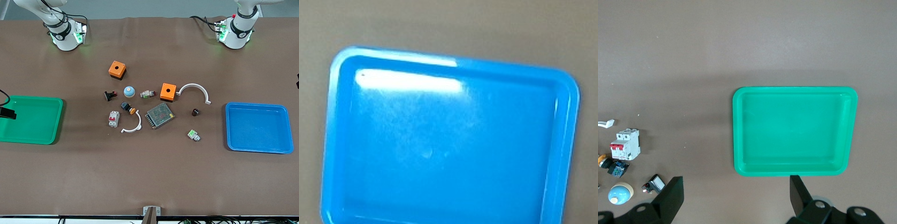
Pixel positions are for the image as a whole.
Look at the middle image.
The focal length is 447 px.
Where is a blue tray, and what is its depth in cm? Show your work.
Position in the image: (343, 149)
Edges: (325, 139), (569, 168)
Size in the image = √((569 - 325)² + (168 - 139)²) = 246 px
True size ≈ 33.6 cm
Distance from the camera = focal length × true size / size in the image = 447 × 33.6 / 246 = 61.1 cm
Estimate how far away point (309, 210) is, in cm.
65.1
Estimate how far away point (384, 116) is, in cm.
62.7
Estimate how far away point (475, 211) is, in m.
0.641
